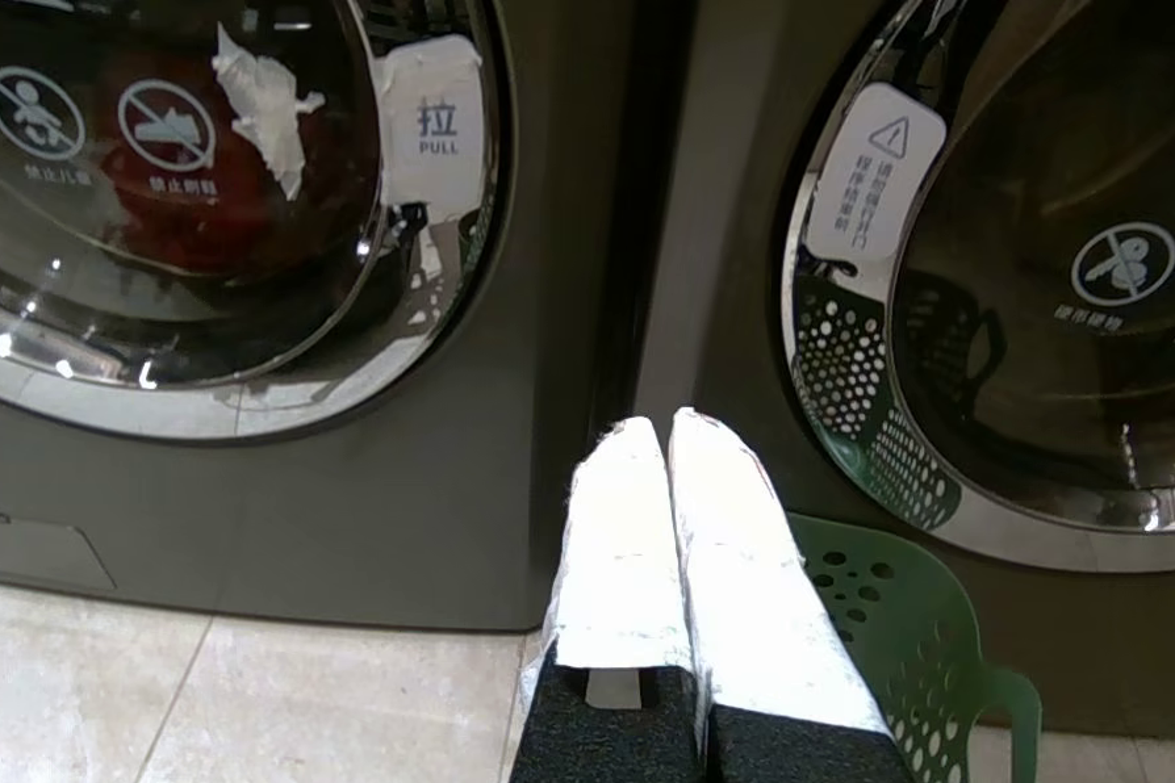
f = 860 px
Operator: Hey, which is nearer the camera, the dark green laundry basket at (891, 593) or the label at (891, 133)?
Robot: the label
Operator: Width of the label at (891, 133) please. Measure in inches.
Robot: Maybe 2.0 inches.
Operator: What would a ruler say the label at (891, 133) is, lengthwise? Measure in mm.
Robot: It's about 95 millimetres long.
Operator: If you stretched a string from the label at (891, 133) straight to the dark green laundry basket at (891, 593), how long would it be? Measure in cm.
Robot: They're about 38.5 centimetres apart.
